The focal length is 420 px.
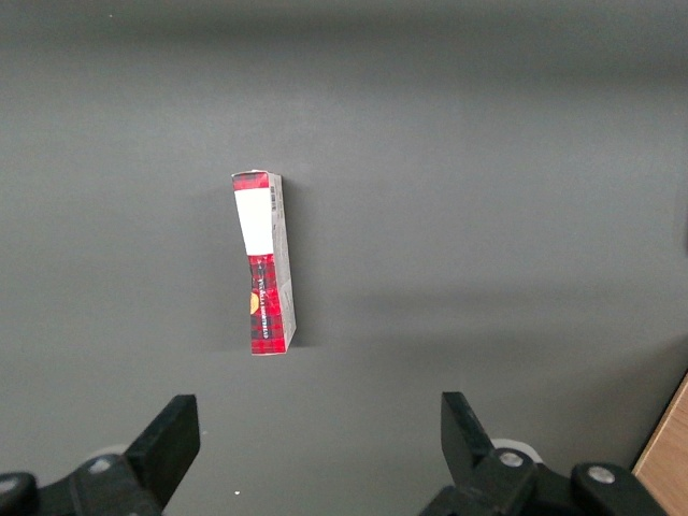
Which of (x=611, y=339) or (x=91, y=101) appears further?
(x=611, y=339)

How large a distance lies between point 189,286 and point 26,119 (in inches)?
10.89

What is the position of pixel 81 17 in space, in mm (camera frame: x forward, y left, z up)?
(481, 307, 285)

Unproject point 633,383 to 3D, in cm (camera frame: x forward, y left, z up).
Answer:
(57.2, -39.6, -16.5)

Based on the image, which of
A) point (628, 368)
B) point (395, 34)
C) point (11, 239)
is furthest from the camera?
point (628, 368)

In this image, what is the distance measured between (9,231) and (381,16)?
0.526 m

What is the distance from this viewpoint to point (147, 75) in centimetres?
49.3

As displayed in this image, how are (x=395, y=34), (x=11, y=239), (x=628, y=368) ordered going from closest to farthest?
(x=395, y=34) → (x=11, y=239) → (x=628, y=368)

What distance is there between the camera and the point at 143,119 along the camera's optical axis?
19.74 inches

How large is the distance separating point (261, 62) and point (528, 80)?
1.040 feet

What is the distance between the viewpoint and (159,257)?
0.534 m

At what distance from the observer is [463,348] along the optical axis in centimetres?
56.1

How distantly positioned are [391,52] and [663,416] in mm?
611

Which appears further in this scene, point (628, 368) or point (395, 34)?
point (628, 368)

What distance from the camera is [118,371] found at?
1.854 feet

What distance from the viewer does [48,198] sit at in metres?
0.519

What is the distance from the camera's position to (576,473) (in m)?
0.094

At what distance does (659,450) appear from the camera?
0.562m

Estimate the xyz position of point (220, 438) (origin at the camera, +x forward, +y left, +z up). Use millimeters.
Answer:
(587, 178, -246)

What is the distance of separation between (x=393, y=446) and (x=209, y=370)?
281 mm

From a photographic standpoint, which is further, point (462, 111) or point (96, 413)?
point (96, 413)

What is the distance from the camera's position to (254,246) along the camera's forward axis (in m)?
0.457

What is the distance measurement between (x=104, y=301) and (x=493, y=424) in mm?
566
